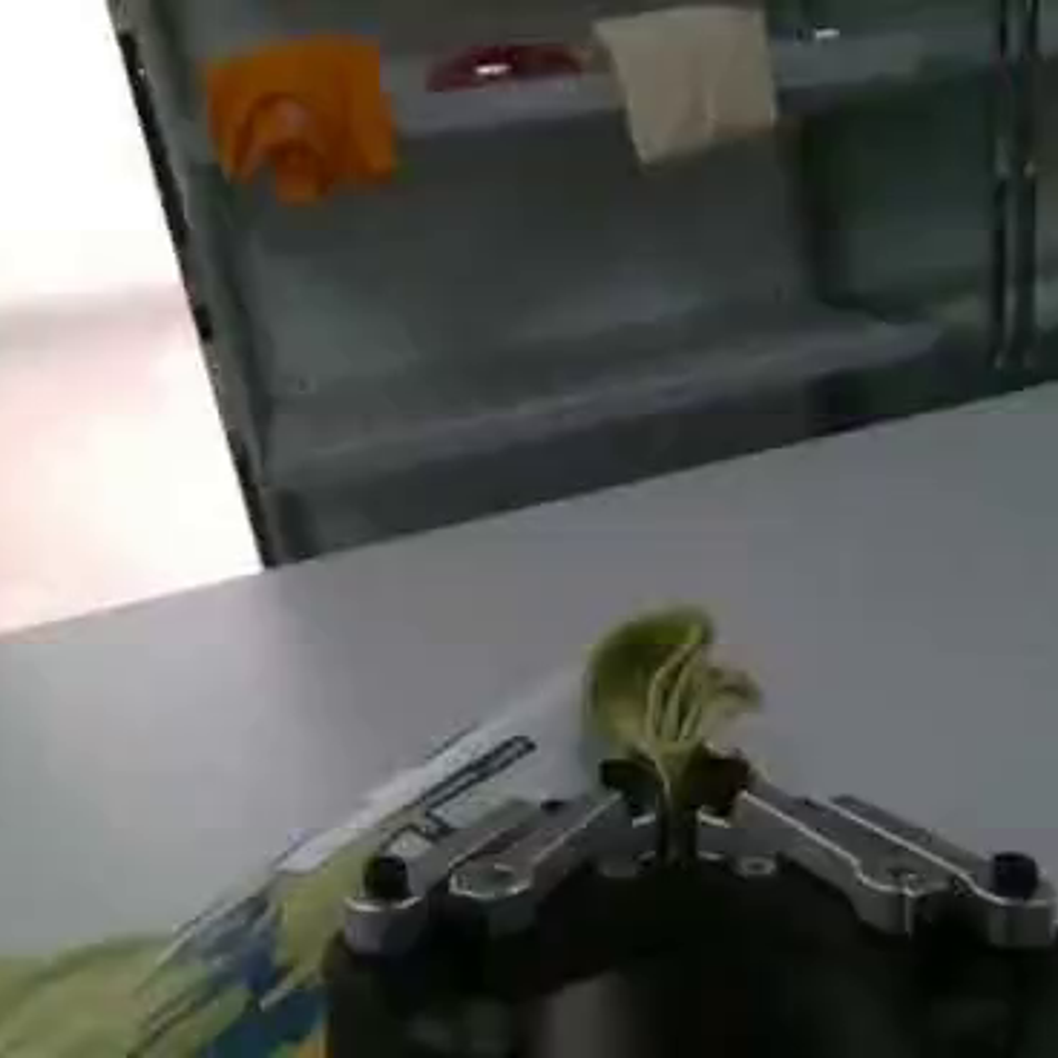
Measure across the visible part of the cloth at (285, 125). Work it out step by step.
Physical size ~ 18.3 cm
Opposite edges: (213, 141), (387, 103)
Apparent size = sqrt((387 - 213)**2 + (141 - 103)**2) = 178 px
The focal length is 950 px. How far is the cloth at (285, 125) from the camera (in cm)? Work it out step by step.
Depth = focal length * physical size / apparent size = 950 * 18.3 / 178 = 97.7 cm
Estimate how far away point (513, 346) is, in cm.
148.5
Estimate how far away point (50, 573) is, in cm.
159.0
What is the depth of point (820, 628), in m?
0.420
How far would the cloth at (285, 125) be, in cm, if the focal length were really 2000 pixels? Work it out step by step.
Depth = focal length * physical size / apparent size = 2000 * 18.3 / 178 = 205.6 cm
